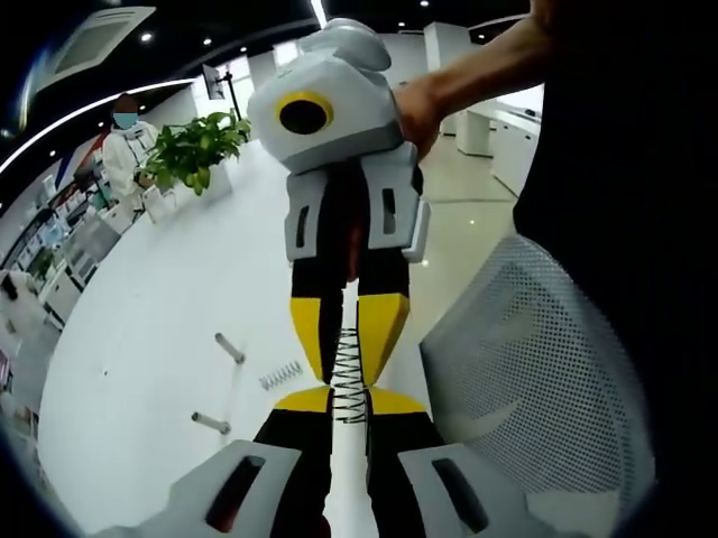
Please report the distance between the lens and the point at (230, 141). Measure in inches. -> I'd say 23in.
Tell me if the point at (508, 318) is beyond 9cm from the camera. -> yes
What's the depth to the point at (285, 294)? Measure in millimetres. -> Around 350mm.
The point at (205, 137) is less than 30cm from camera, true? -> no
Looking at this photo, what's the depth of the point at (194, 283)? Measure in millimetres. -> The depth is 400mm.
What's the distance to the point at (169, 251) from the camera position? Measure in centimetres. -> I'd say 51cm.
